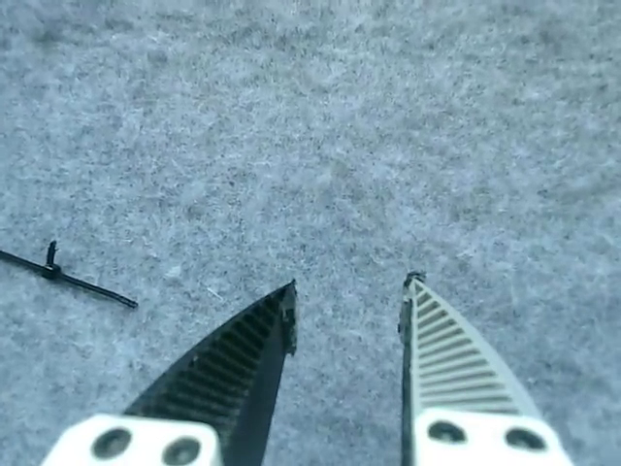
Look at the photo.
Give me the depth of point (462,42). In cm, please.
15.1 centimetres.
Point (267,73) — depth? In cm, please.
15.7 centimetres.
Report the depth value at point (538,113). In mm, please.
148 millimetres.
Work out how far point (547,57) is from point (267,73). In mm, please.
96 millimetres.
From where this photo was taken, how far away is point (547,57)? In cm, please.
14.8 centimetres.
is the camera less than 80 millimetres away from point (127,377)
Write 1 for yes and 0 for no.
0
